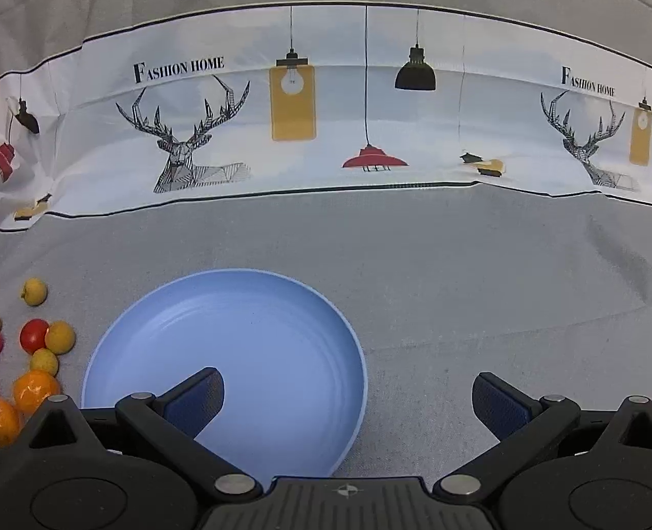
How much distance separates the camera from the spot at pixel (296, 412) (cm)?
23.7 cm

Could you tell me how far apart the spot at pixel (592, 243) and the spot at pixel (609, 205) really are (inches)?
4.8 in

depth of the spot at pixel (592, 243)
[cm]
35.9 cm

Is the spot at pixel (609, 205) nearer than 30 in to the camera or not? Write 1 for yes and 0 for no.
1

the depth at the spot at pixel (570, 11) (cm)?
40.7 cm

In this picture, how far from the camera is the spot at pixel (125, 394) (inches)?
9.5 in

